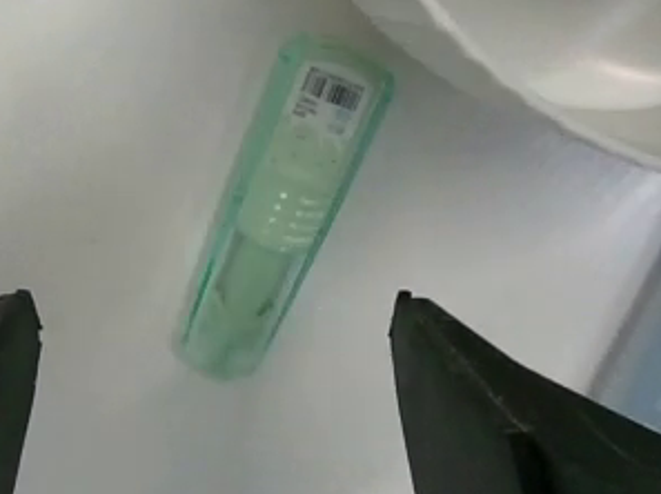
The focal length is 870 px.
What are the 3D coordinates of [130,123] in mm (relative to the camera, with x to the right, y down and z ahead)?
(-47, -29, 198)

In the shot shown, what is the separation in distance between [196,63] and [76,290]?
6.2 centimetres

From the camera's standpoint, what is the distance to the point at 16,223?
0.201 m

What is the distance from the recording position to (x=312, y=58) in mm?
194

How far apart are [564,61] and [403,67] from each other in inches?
1.44

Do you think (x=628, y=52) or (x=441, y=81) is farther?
(x=441, y=81)

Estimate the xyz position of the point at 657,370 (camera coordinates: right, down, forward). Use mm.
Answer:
(80, 30, 223)

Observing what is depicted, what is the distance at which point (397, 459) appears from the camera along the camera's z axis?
23.1 centimetres

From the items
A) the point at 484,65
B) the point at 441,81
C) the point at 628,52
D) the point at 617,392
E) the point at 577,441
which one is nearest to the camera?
the point at 577,441

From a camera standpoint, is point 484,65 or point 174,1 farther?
point 174,1

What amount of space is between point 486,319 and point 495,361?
0.111 m

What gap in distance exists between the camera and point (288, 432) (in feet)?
0.738

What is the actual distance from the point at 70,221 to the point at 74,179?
1.0cm

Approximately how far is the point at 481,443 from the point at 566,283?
0.131 metres

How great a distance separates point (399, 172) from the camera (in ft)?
0.687

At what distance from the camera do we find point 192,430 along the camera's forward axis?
0.727 feet

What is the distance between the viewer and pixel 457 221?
0.215m

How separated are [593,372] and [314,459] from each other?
0.244 feet

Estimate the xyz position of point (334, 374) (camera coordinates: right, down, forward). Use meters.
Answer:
(0.001, 0.032, 0.222)

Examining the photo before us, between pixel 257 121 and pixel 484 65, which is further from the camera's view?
pixel 257 121

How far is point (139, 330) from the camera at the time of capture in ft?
0.697

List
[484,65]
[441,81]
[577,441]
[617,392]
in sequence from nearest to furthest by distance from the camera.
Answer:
1. [577,441]
2. [484,65]
3. [441,81]
4. [617,392]

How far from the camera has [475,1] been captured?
0.585 ft
